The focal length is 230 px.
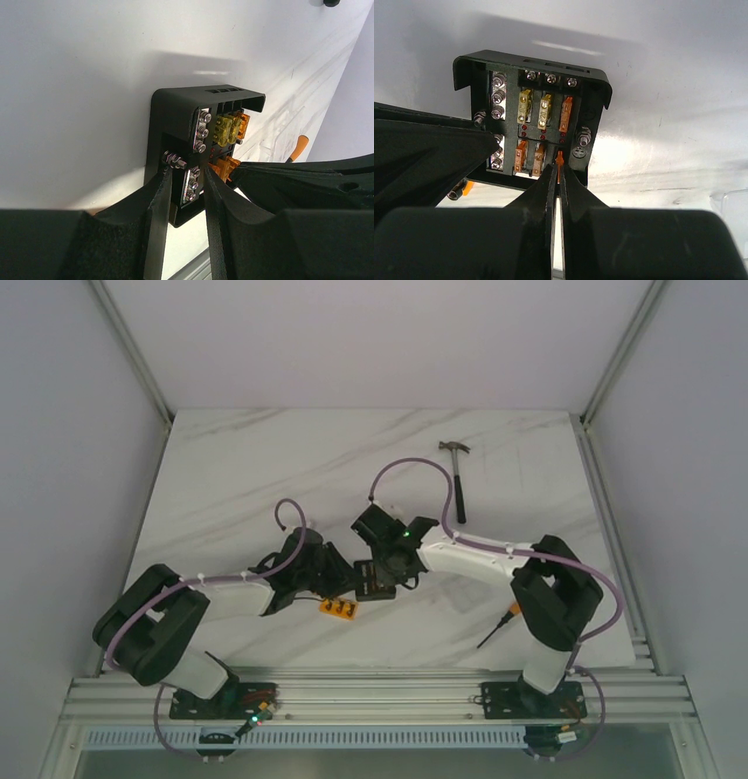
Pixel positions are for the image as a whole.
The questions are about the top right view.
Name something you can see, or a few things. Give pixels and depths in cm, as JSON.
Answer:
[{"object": "orange fuse", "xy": [559, 158], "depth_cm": 15.4}]

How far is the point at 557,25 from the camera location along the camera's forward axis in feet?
0.455

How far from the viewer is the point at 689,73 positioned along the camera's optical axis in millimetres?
143

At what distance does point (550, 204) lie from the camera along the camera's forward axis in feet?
0.265

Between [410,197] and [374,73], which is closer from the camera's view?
[410,197]

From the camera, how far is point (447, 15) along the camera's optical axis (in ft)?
0.467

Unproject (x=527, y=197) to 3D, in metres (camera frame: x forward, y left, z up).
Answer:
(0.088, 0.014, -0.022)

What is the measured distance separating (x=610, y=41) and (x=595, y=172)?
98 mm

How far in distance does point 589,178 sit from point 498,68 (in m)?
0.111

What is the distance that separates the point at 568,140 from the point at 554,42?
0.063 m

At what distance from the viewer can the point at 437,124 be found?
0.137 meters

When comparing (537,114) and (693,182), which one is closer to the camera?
(537,114)

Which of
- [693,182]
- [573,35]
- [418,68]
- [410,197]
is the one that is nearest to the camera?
[410,197]

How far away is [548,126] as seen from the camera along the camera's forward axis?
0.476ft

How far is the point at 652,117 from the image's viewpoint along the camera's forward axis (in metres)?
0.160

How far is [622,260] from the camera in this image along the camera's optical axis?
2.9 centimetres

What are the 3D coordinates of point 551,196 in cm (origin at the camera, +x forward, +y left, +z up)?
(9.0, 0.4, -2.2)
